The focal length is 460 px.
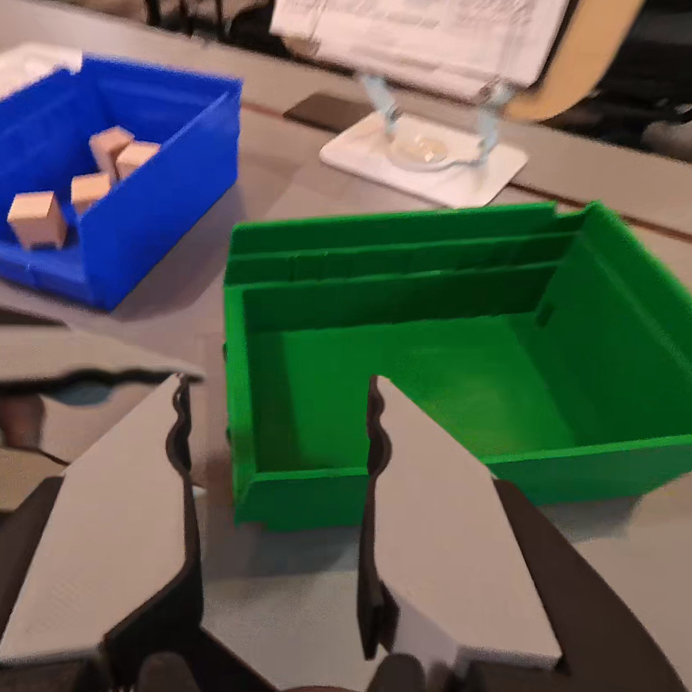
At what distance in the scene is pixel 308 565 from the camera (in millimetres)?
272

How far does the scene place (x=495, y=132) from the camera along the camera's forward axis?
606mm

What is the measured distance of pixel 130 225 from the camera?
1.317ft

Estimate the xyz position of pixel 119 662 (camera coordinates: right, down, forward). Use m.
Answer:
(-0.032, 0.044, 0.053)

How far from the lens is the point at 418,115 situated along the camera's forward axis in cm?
74.4

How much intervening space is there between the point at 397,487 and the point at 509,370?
34.1cm

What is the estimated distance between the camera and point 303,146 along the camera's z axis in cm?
66.0

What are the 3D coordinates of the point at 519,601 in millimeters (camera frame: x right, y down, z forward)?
(25, 39, 67)

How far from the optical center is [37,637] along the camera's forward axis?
5.1 cm

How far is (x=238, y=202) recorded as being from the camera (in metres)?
0.56

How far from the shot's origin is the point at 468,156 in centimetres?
64.8

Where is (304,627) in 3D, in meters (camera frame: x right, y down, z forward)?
(-0.025, 0.169, 0.245)

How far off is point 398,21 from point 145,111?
0.30 meters

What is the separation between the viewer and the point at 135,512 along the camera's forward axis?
74 mm
